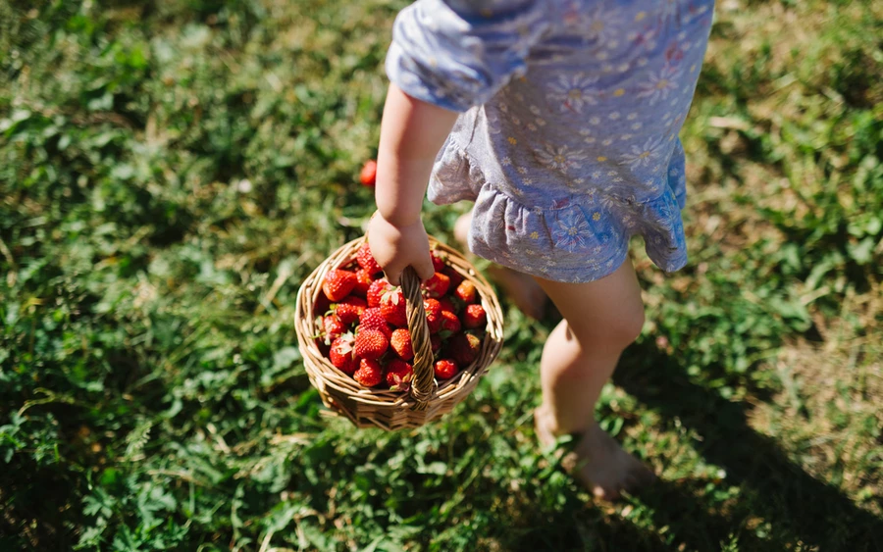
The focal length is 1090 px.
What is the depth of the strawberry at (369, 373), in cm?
93.6
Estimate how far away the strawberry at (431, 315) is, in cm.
97.0
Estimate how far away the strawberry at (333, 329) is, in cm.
97.4
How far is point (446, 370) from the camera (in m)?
0.950
